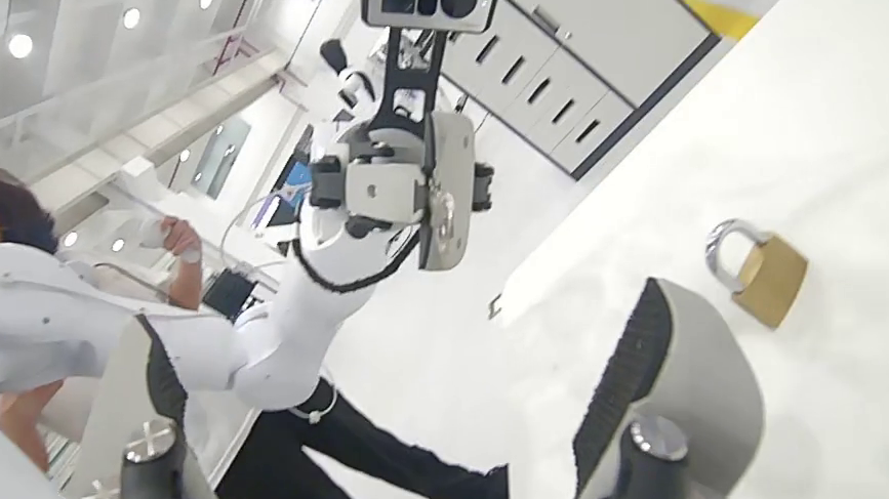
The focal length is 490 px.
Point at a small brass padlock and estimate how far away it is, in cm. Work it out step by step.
Location: (767, 268)
Edge pixels: (730, 297), (779, 235)
Size in the image = √((779 - 730)² + (297 - 235)²) = 79 px
Physical size ≈ 4.5 cm
Depth = focal length · physical size / size in the image = 490 · 4.5 / 79 = 27.9 cm
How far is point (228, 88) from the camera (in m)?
5.510
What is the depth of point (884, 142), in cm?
26.4
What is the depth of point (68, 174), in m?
4.610
